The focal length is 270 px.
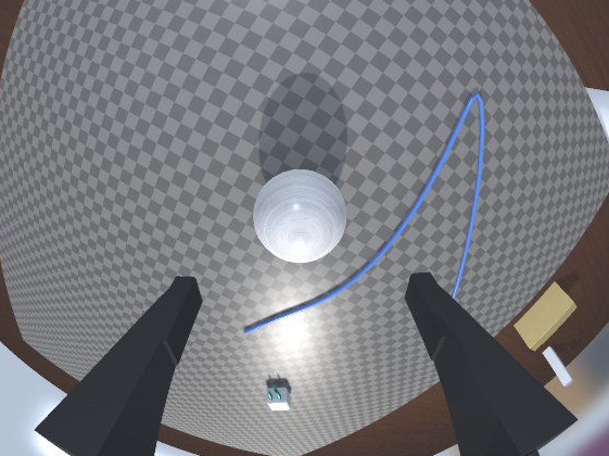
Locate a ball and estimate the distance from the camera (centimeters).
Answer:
(300, 215), 16.3 centimeters

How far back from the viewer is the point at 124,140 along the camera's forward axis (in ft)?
0.646

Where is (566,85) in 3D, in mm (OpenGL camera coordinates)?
(276, 149, -165)

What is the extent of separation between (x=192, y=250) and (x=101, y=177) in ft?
0.389

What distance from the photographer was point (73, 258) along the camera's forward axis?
0.255 metres

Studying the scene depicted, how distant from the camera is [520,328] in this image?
1490 millimetres

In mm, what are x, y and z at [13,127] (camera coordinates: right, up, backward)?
(-344, 115, -174)

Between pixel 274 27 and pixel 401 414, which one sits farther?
pixel 401 414

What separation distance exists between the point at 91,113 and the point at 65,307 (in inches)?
12.27

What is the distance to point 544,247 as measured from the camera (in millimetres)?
256

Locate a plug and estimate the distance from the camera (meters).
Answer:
[279,399], 0.342 meters

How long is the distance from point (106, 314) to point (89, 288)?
4.6cm

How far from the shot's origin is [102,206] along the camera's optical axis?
0.739ft

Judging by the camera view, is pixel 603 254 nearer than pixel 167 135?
No

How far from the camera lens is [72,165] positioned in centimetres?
20.3

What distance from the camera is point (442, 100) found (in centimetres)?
18.6

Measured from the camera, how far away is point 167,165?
0.687 feet

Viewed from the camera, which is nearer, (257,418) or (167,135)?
(167,135)

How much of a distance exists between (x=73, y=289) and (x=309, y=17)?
0.422 metres
